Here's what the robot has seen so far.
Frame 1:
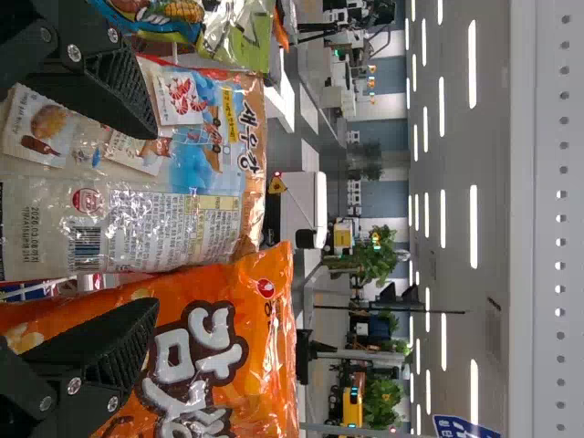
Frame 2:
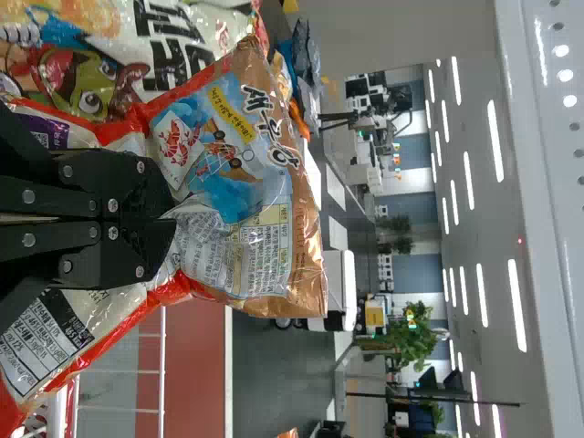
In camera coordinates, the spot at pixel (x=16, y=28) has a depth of 18.4 cm.
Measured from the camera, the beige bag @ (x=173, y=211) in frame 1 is 25.3 cm away.
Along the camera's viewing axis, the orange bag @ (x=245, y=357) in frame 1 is 26.2 cm out.
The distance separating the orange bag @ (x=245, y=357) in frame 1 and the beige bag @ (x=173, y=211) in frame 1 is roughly 11.8 cm.
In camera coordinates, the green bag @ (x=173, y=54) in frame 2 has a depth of 23.1 cm.
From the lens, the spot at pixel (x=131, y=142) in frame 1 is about 23.0 cm away.
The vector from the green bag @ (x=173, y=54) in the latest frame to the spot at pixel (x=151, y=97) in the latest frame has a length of 3.5 cm.
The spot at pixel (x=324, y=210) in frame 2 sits 530.3 cm from the camera.
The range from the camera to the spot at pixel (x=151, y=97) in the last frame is 21.8 cm.
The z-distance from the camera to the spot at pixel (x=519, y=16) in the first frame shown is 24.4 cm.
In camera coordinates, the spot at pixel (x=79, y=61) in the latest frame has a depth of 19.9 cm.
